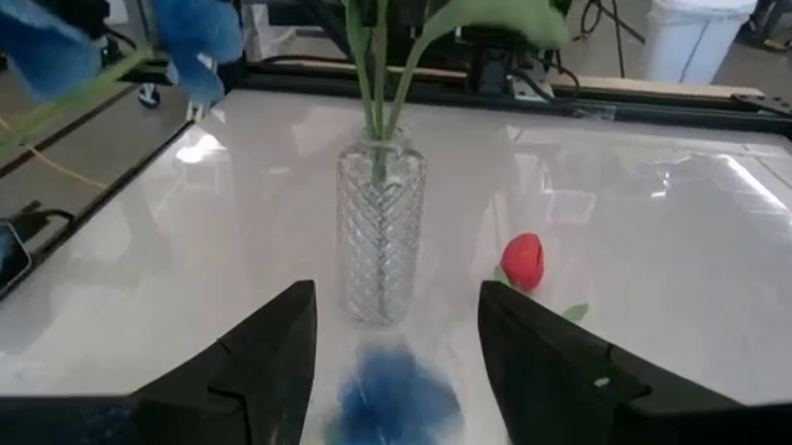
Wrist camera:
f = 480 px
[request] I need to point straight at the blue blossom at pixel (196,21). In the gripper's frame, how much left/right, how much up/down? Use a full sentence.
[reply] The in-plane displacement from the gripper axis to the blue blossom at pixel (196,21) amounts to 51 mm left and 62 mm up.
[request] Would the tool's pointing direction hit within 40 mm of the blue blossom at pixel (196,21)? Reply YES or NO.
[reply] NO
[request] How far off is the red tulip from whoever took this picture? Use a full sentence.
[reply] From the lens, the red tulip is about 349 mm away.
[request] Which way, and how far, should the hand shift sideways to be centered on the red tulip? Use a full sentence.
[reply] Compared with the fingertips, the red tulip sits off to the side by 112 mm right.
